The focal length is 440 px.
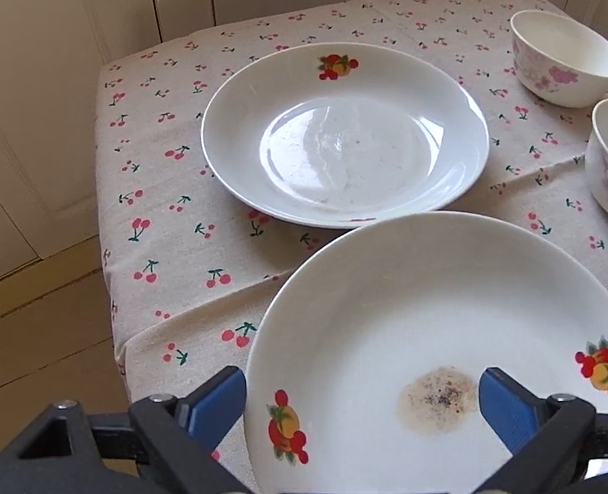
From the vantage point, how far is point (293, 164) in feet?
0.937

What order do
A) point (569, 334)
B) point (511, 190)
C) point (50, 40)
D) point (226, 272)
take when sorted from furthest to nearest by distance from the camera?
1. point (50, 40)
2. point (511, 190)
3. point (226, 272)
4. point (569, 334)

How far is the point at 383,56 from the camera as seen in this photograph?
315mm

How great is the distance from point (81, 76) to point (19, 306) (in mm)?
570

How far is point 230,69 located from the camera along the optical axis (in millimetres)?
358

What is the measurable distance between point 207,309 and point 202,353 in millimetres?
24

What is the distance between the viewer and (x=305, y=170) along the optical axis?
281 mm

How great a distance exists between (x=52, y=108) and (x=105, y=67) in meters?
0.303

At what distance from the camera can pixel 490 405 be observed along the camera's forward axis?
0.415 ft

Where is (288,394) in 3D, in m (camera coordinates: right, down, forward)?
(-0.008, 0.061, 0.177)

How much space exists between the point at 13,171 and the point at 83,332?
36.6cm

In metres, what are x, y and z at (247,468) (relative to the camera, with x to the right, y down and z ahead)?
(-0.028, 0.100, 0.182)

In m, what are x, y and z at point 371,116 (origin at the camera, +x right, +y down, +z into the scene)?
(0.048, -0.097, 0.315)

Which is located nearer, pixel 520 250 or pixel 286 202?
pixel 520 250

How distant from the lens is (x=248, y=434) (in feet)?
0.501

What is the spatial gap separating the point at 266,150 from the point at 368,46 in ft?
0.388

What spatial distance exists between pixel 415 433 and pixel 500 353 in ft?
0.189

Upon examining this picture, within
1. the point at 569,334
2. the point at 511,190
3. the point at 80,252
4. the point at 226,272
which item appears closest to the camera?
the point at 569,334

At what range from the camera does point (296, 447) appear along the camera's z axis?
0.167 metres

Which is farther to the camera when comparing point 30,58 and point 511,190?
point 30,58

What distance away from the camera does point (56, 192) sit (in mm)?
724

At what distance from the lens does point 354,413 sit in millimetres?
183
